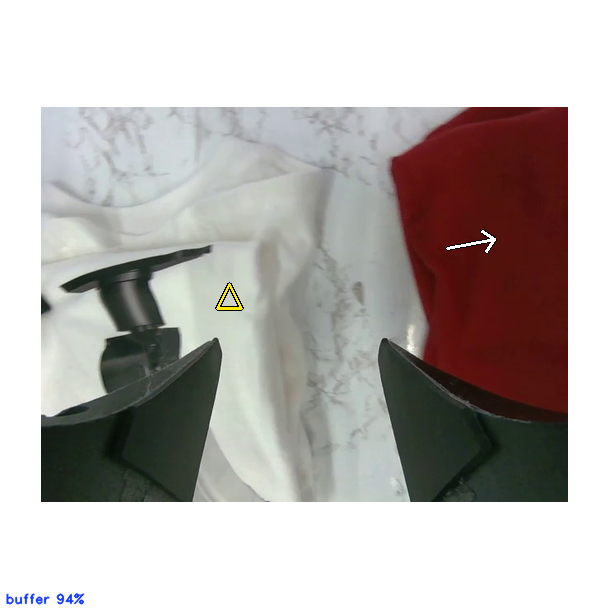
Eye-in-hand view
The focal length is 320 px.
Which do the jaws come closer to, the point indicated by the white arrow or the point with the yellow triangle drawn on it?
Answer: The point with the yellow triangle drawn on it.
